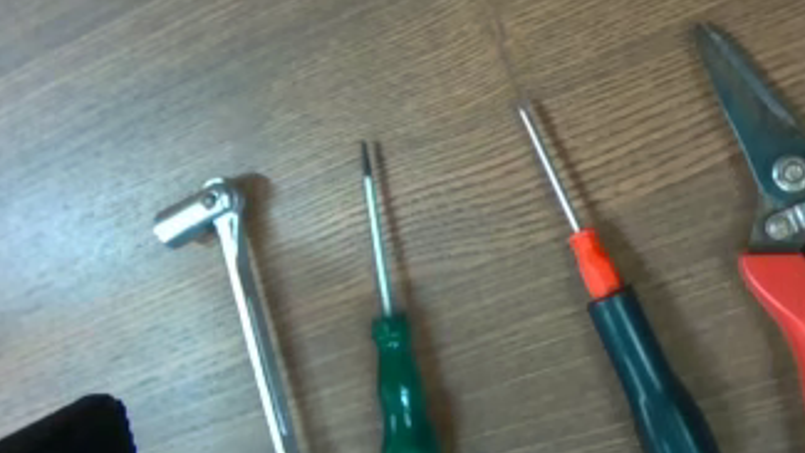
Is pulling the red-and-black screwdriver at (670, 422) to the left in the photo a way to move it away from the green screwdriver at (412, 449)?
(A) no
(B) yes
Answer:
(A) no
Would pushing the red-and-black screwdriver at (670, 422) to the right, as seen from the camera, move it toward the green screwdriver at (412, 449)?
(A) no
(B) yes
Answer:
(A) no
